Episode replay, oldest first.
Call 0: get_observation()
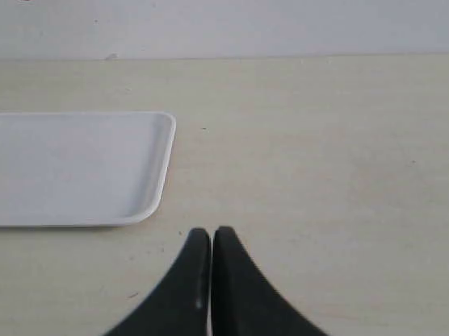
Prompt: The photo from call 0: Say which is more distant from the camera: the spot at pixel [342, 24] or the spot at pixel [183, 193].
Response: spot at pixel [342, 24]

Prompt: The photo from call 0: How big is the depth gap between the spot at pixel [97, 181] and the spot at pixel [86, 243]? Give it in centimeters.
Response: 6.4

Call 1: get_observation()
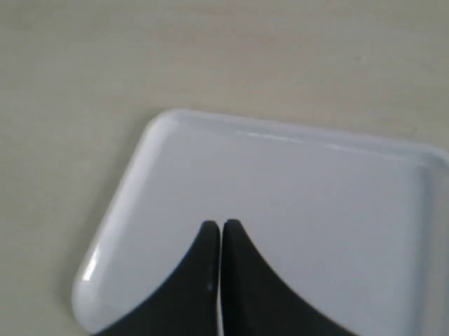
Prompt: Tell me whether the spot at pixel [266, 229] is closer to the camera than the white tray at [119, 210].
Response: yes

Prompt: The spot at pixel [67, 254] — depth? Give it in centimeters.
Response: 30.6

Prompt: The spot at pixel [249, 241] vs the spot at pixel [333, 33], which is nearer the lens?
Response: spot at pixel [249, 241]

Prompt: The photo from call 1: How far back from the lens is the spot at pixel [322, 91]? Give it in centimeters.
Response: 31.4

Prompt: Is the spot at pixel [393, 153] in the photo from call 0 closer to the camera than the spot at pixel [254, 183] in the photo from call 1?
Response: no

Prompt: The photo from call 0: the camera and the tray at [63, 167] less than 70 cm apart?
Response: yes

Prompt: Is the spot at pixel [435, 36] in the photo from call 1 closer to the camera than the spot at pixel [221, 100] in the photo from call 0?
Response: yes

